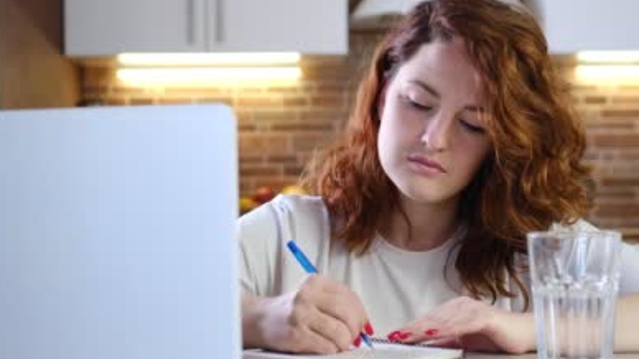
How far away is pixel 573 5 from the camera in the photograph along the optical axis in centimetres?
395

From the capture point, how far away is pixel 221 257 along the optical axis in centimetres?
89

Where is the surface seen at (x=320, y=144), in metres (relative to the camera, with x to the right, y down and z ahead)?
(0.00, -0.13, 4.26)

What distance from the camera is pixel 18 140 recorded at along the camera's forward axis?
3.19 ft

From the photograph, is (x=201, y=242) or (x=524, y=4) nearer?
(x=201, y=242)

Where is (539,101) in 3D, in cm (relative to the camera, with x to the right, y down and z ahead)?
(33, -12, 176)

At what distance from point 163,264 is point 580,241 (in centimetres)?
48

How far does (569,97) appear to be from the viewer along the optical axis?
1872mm

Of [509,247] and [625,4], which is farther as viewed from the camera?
[625,4]

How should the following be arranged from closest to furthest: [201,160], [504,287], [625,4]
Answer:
[201,160] < [504,287] < [625,4]

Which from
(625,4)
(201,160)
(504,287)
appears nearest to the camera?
(201,160)

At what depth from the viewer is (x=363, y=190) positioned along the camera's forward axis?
1.89 meters

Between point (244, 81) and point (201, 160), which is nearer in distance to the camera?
point (201, 160)

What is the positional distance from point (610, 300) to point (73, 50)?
115 inches

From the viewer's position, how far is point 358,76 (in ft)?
13.6

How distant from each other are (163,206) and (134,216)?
0.03m

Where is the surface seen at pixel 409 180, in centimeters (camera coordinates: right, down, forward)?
(13, 0, 173)

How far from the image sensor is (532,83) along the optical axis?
1778mm

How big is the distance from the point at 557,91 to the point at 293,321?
0.73 m

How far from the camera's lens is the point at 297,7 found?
12.7ft

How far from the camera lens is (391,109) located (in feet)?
5.83

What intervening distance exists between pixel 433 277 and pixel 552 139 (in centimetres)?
29

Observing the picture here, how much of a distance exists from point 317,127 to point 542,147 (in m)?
2.51
